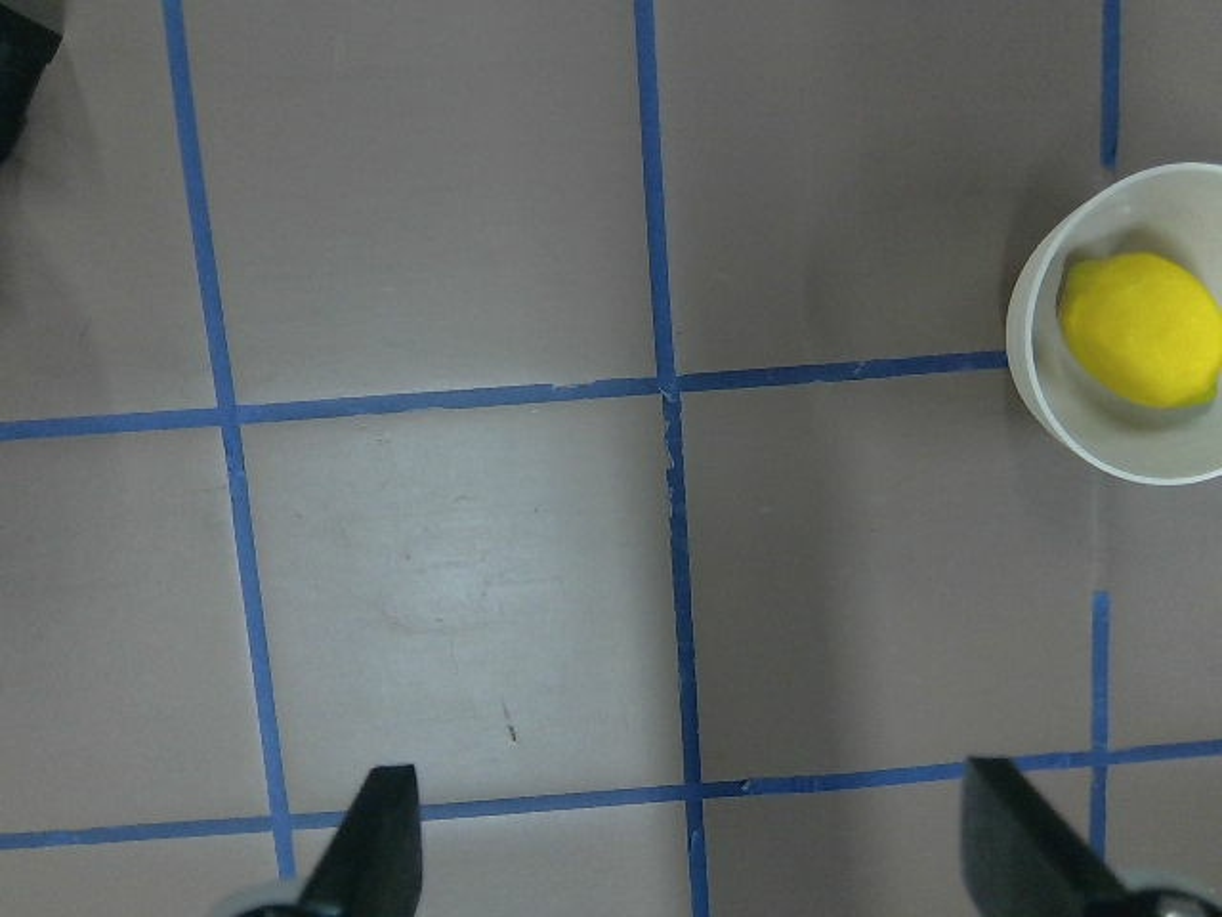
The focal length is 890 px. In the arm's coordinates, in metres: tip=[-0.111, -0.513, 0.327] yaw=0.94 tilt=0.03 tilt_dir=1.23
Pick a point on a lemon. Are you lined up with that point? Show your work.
Lemon: pixel (1138, 319)
Where the gripper would land: (625, 504)
Gap right in the image: about 0.248 m
Gap up in the image: about 0.093 m
Image right, in the arm's axes = (cos(yaw), sin(yaw)) = (cos(0.94), sin(0.94)) = (0.590, 0.808)
Image up, in the arm's axes = (-sin(yaw), cos(yaw)) = (-0.808, 0.590)
Move = gap right * image right + gap up * image up = 0.248 * (0.590, 0.808) + 0.093 * (-0.808, 0.590) = (0.071, 0.255) m
New position = tip + move = (-0.111, -0.513) + (0.071, 0.255) = (-0.040, -0.258) m
Length of the move = sqrt(0.071^2 + 0.255^2) = 0.265 m
Lined up (within 0.02 m)? 0.265 >= 0.02, so no
